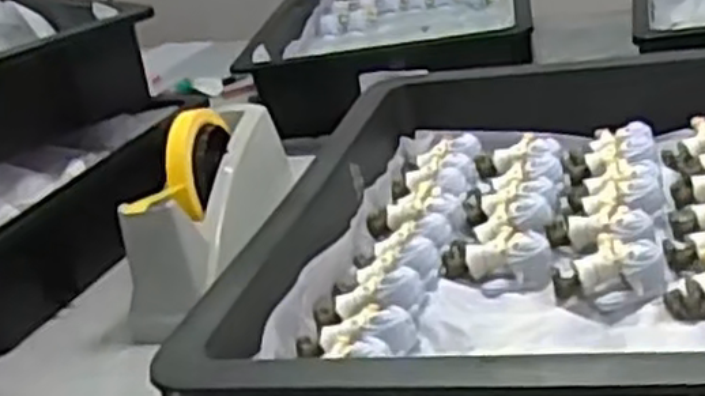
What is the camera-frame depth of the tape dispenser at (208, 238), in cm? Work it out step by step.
Edges: (281, 142), (128, 327)
Physical span parallel to the image plane ≈ 18.6 cm
Span in pixels = √((281 − 128)² + (327 − 142)²) = 240 px
Focal length ≈ 940 px
Distance = focal length × physical span / span in pixels = 940 × 18.6 / 240 = 72.8 cm
